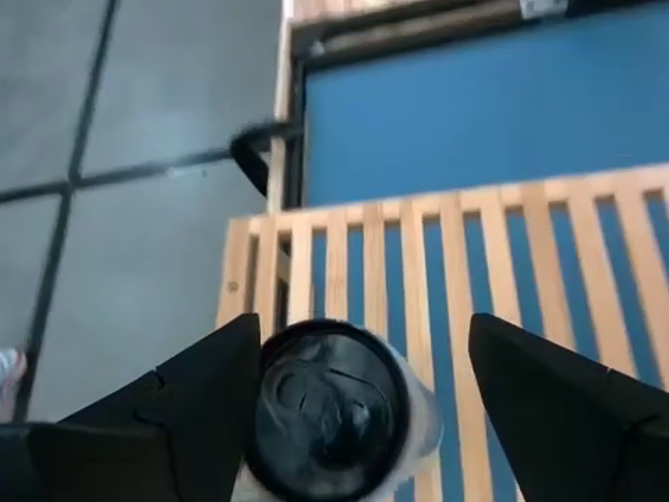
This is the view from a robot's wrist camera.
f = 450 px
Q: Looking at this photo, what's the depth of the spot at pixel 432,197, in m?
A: About 0.319 m
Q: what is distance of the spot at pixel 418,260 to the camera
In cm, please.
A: About 30.4 cm
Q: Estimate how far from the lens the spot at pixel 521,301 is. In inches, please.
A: About 11.2 in
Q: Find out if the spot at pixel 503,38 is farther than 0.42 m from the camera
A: Yes
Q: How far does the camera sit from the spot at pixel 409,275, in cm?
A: About 30.0 cm
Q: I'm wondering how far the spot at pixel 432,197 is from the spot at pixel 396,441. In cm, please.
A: About 22.1 cm
